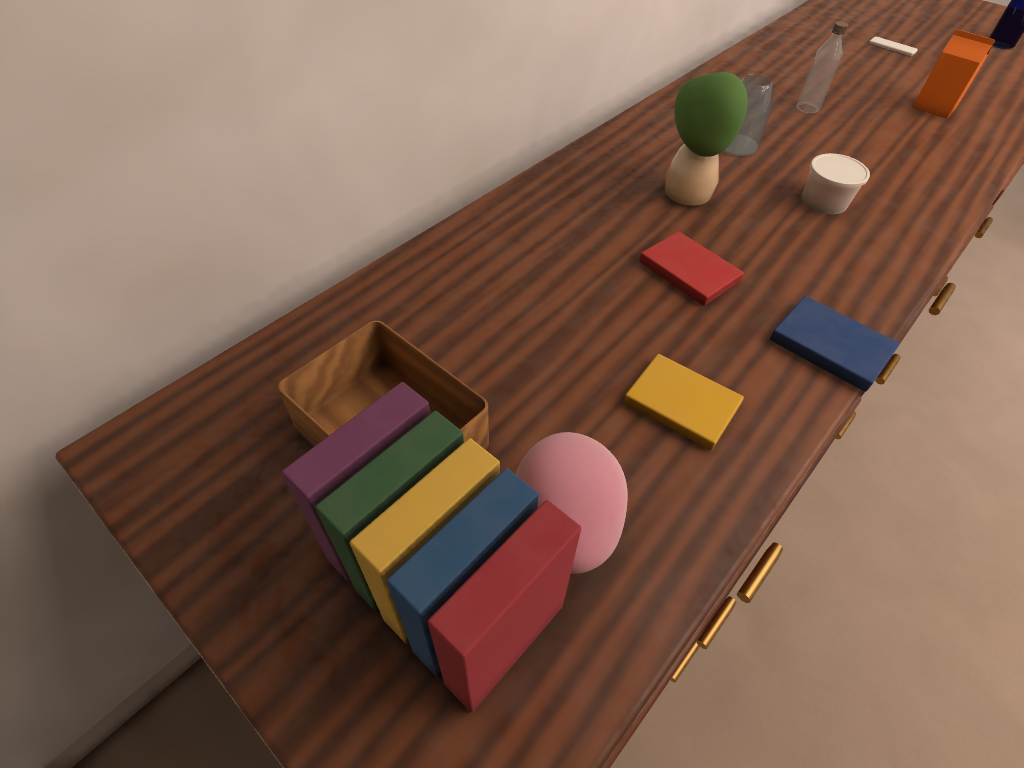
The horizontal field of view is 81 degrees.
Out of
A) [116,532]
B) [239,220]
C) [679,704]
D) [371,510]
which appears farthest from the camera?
[679,704]

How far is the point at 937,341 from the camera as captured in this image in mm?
2366

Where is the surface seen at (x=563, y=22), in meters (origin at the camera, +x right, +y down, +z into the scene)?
(0.112, -0.787, 1.315)

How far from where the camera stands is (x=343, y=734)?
25.69 inches

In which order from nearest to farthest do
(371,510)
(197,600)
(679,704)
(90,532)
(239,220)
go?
(371,510) < (197,600) < (239,220) < (90,532) < (679,704)

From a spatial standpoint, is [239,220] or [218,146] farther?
[239,220]

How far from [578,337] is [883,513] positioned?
1.438 m

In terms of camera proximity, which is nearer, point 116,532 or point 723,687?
point 116,532

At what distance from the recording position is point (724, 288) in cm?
109.4

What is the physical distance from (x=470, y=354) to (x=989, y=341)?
2379 mm

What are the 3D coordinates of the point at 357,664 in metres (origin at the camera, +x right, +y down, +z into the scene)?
(-0.178, 0.323, 0.697)

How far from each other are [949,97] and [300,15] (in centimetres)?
154.8

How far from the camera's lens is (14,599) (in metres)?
1.054

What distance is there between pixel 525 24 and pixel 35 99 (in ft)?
2.897

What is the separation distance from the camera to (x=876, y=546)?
71.61 inches

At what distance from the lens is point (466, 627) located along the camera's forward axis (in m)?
0.512

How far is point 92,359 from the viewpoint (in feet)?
3.036

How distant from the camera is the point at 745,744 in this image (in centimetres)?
148.4

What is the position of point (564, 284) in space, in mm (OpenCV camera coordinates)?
(97, -184, 1116)

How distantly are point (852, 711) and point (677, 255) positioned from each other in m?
1.271

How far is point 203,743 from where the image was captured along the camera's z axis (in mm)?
1463

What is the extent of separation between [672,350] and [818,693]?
44.83 inches
